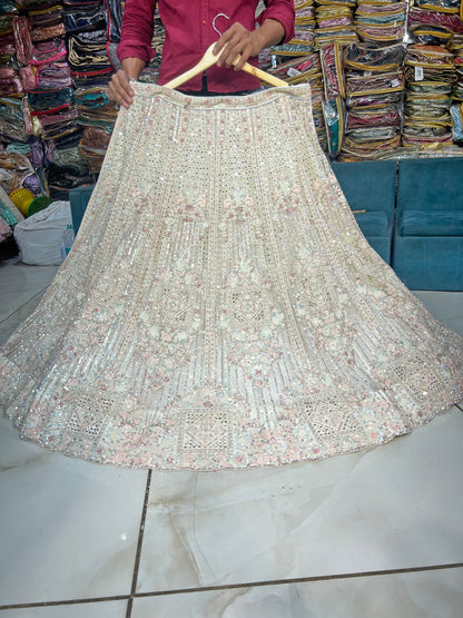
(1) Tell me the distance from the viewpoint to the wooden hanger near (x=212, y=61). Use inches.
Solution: The camera is 92.7 in from the wooden hanger near (x=212, y=61).
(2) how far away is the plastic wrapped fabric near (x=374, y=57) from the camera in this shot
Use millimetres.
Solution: Maybe 4057 mm.
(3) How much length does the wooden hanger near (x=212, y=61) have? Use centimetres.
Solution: 39.9 cm end to end.
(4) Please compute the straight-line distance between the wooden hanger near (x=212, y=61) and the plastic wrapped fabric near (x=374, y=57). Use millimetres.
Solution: About 2012 mm.
